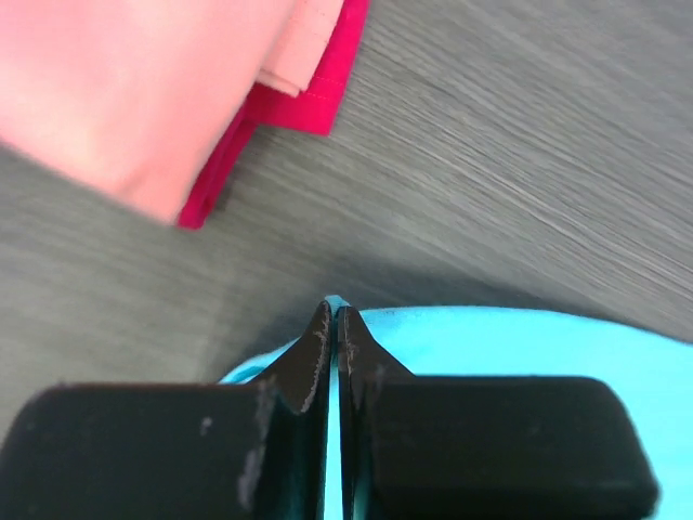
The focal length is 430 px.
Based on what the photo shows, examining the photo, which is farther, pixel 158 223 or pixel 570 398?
pixel 158 223

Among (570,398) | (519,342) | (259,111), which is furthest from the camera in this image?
(519,342)

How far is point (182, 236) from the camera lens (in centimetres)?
18.0

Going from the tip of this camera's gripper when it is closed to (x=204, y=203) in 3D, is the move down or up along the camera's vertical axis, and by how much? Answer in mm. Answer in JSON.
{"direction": "up", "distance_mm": 42}

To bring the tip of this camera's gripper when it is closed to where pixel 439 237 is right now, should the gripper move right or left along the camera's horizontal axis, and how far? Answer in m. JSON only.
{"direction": "right", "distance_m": 0.047}

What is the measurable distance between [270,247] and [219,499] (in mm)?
163

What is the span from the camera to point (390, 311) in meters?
0.195

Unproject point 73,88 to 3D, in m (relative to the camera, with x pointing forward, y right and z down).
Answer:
(0.115, -0.075, -0.048)

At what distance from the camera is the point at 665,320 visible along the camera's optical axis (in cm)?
23.9

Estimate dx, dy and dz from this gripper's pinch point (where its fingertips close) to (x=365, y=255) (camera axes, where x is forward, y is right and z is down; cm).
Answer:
(4.8, 1.2, -2.2)

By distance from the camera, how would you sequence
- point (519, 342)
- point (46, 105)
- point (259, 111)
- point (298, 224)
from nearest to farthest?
point (46, 105) < point (259, 111) < point (298, 224) < point (519, 342)

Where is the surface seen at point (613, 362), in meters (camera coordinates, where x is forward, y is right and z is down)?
(0.229, 0.145, 0.054)

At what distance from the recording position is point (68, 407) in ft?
0.107

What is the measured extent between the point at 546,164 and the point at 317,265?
12.2 centimetres

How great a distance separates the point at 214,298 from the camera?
0.614 feet

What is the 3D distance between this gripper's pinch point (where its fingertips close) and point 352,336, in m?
0.038

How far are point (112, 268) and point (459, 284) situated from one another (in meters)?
0.157

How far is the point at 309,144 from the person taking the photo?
18.3cm

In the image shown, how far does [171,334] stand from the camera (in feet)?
0.612

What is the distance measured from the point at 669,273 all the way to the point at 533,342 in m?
0.095

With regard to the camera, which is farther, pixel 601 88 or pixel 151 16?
pixel 601 88

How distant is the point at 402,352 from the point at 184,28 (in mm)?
152

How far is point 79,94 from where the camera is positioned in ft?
0.379

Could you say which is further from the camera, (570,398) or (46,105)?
(46,105)

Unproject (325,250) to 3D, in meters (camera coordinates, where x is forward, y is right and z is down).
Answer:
(0.193, -0.010, -0.005)

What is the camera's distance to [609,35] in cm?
20.1

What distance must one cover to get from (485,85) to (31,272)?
0.692ft
